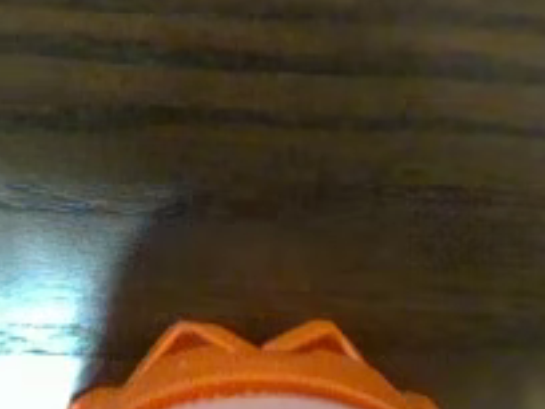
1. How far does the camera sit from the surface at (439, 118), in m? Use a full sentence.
The estimated depth of the surface at (439, 118) from the camera is 0.097 m.
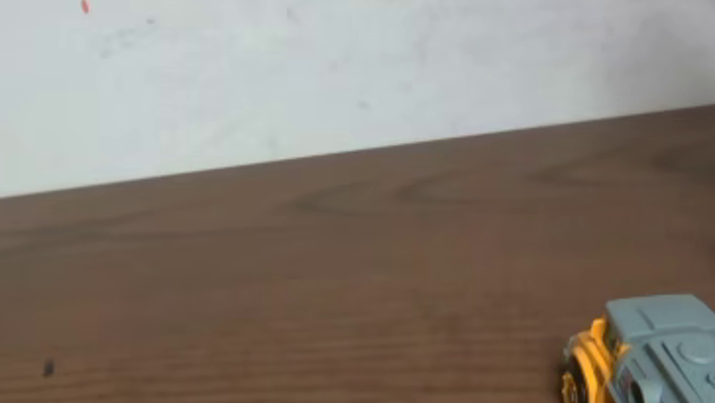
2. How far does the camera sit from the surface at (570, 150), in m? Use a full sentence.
The estimated depth of the surface at (570, 150) from the camera is 0.565 m.
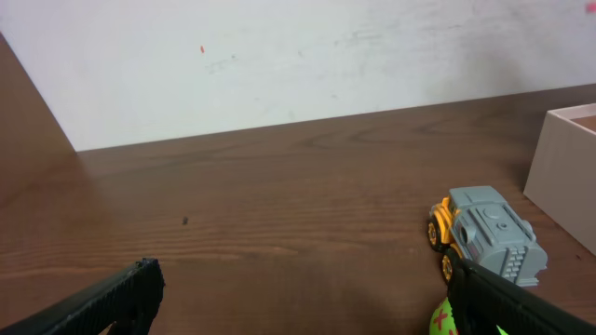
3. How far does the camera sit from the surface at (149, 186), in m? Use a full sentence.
The estimated depth of the surface at (149, 186) from the camera is 0.484 m.
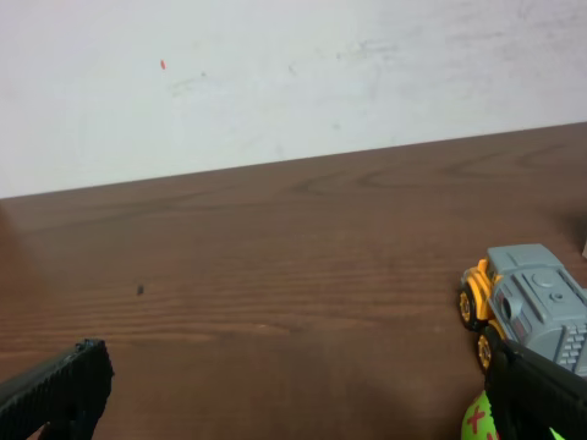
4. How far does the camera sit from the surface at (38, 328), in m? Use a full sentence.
The estimated depth of the surface at (38, 328) from the camera is 0.369 m.
